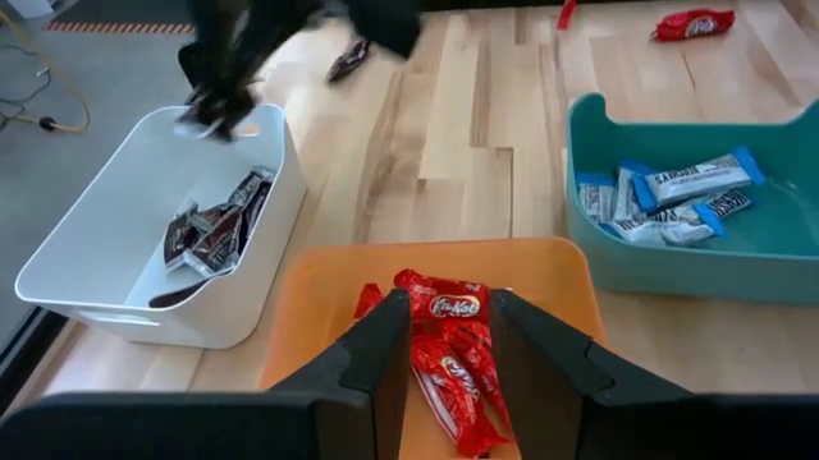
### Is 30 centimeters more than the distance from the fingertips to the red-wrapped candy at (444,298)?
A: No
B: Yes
B

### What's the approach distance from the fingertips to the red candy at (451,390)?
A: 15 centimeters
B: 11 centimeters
B

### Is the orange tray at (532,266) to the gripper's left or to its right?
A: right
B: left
A

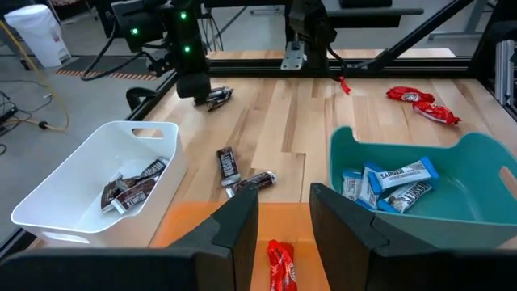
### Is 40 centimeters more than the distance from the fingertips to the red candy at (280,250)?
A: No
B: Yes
B

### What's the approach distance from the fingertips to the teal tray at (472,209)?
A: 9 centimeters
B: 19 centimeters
B

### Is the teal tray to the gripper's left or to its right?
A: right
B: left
A

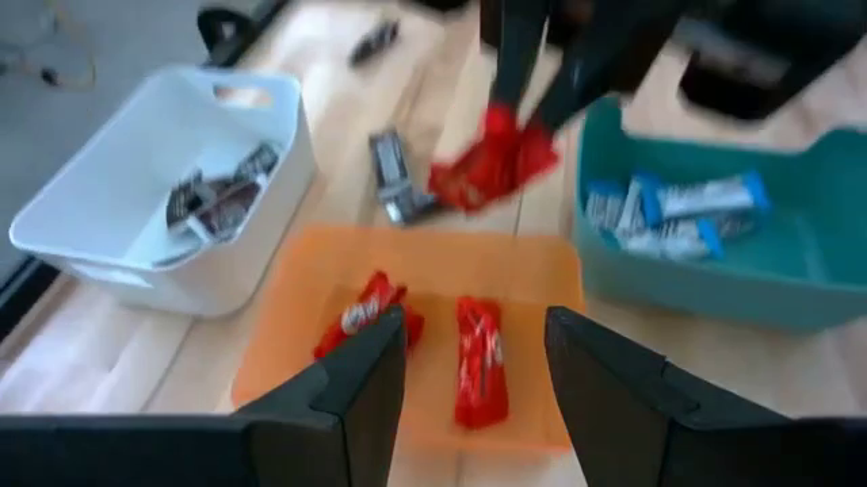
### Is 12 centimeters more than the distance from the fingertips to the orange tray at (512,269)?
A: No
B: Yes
A

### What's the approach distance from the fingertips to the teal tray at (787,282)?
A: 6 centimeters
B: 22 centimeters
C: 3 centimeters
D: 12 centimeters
D

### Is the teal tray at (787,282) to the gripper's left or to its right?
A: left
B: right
B

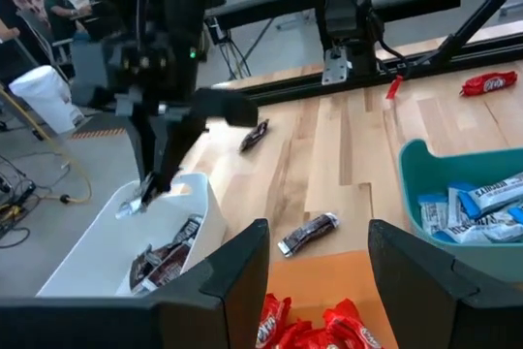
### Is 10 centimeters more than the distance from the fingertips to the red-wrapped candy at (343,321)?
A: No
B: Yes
A

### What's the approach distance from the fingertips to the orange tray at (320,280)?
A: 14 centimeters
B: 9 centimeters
A

